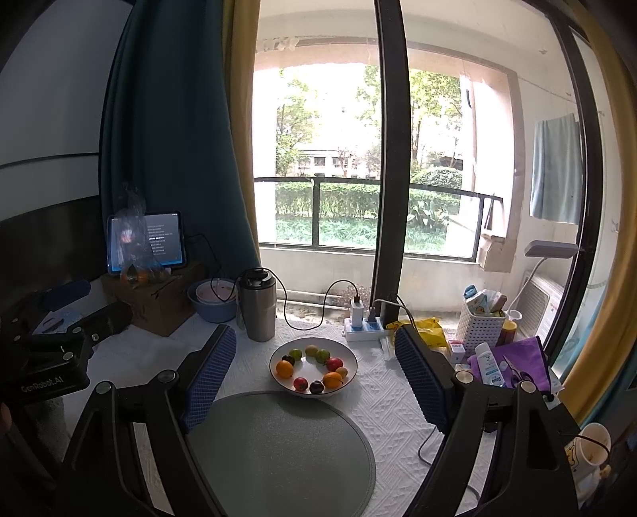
(1) What's the distance to the spot at pixel (164, 132) from the camera position? In centimeters, please.
Solution: Roughly 55.4 cm.
(2) Is the spot at pixel (429, 327) out past 21 cm from the camera?
Solution: Yes.
(3) So how far is the spot at pixel (380, 412) from the spot at pixel (299, 375)? In centimeters, please.
Solution: Roughly 17.6 cm.
(4) Need depth of the spot at pixel (299, 375) from the camera. In centimeters, please.
Solution: Roughly 45.6 cm.
(5) Give me the depth of the spot at pixel (215, 281). In centimeters, please.
Solution: Roughly 63.0 cm.
(6) Is the spot at pixel (106, 210) nearer to the camera than the spot at pixel (380, 412), or the other way round?
Solution: The spot at pixel (380, 412).
(7) Checking: how far is the spot at pixel (421, 70) from my camera right now? In centimeters, please.
Solution: Roughly 74.8 cm.
